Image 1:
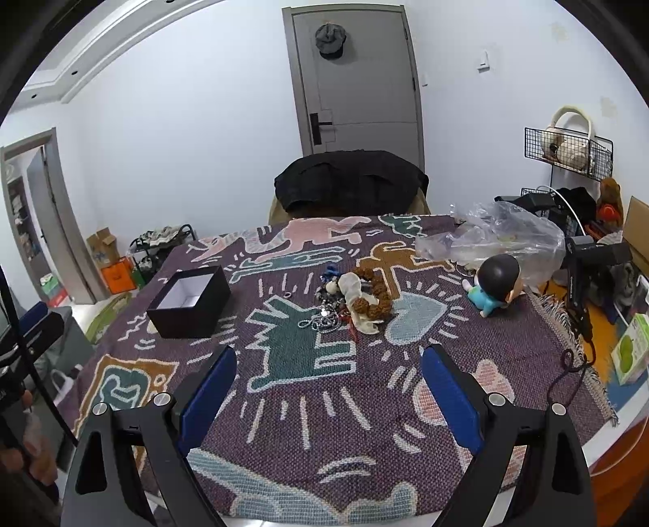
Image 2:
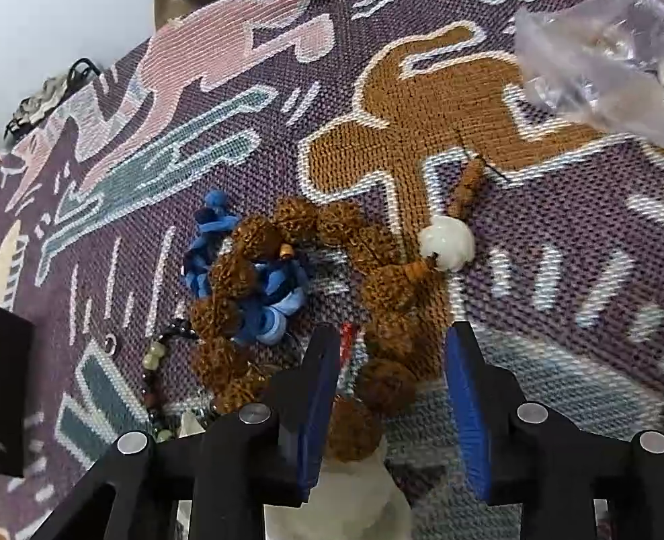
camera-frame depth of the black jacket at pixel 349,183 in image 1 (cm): 75.7
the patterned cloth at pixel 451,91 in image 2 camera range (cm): 18.1
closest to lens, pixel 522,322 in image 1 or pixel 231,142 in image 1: pixel 522,322 in image 1
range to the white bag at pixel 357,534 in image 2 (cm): 10.5
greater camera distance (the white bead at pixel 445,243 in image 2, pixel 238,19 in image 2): pixel 238,19 in image 2
